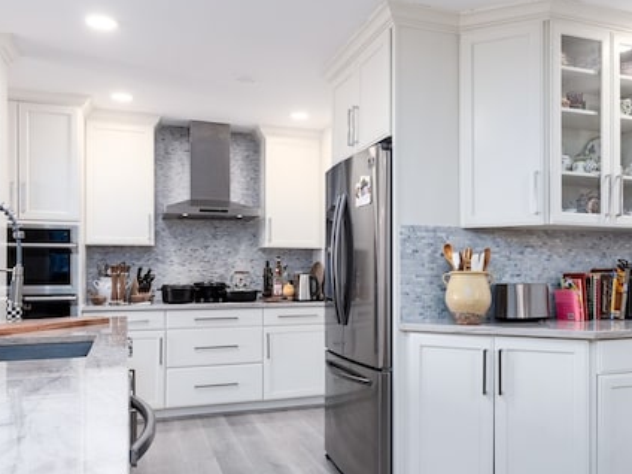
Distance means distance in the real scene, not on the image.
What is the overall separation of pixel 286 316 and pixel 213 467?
1.62 meters

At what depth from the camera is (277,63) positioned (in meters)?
3.69

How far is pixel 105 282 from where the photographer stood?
4.76 meters

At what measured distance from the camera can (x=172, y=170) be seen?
5.24m

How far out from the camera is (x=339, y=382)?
10.4 ft

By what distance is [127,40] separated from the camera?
11.2ft

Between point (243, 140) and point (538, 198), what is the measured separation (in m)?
3.32

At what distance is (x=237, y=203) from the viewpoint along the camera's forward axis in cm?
517

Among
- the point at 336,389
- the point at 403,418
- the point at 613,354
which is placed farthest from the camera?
the point at 336,389

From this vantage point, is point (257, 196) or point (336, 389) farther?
point (257, 196)

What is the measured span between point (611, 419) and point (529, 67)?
1705 millimetres

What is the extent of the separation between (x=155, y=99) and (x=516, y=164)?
2849 millimetres

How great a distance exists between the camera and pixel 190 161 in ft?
16.9

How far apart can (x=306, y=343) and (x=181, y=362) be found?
1.01 metres

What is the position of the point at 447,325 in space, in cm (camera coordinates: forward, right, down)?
(260, 62, 42)

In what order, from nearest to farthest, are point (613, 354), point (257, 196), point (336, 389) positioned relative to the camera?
point (613, 354) < point (336, 389) < point (257, 196)

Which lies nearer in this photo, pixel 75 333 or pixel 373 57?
pixel 75 333

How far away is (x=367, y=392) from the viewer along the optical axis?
2.81m

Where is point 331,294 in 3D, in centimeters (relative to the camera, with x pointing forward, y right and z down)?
(328, 9, 33)

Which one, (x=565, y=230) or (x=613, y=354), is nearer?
(x=613, y=354)

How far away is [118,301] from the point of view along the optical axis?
15.5 feet

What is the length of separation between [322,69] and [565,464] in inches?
108

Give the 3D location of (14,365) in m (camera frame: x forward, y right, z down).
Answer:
(1.43, -0.72, 0.31)
